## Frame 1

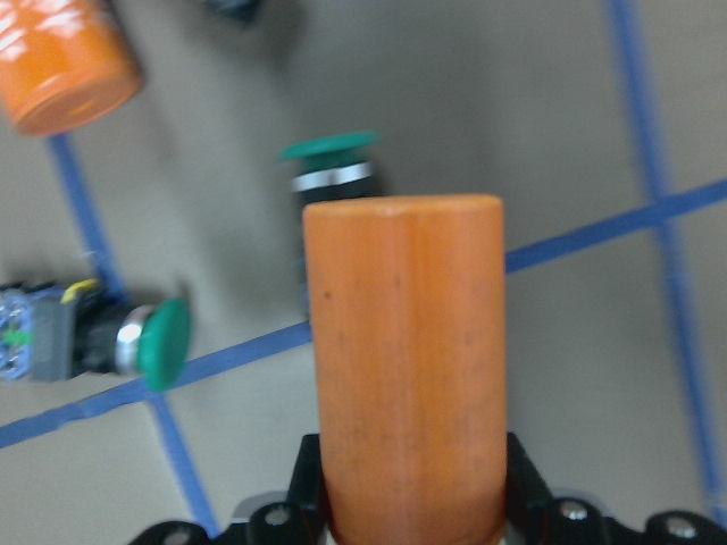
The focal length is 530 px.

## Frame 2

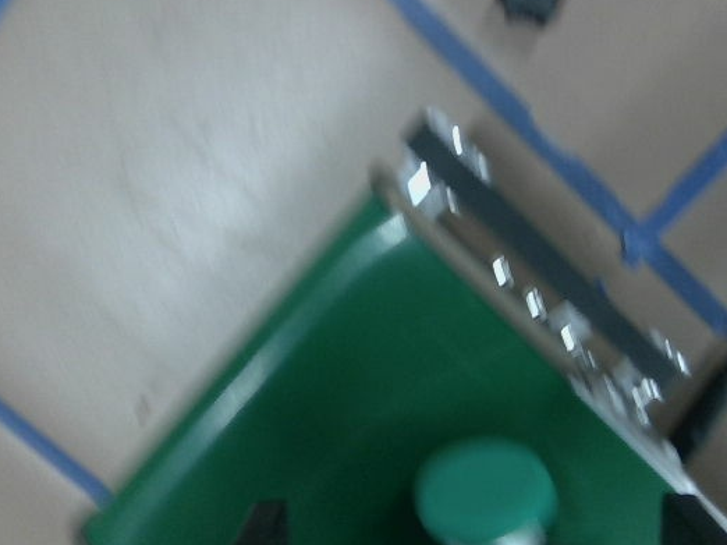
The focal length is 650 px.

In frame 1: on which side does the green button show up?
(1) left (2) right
1
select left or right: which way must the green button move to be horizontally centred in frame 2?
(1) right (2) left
2
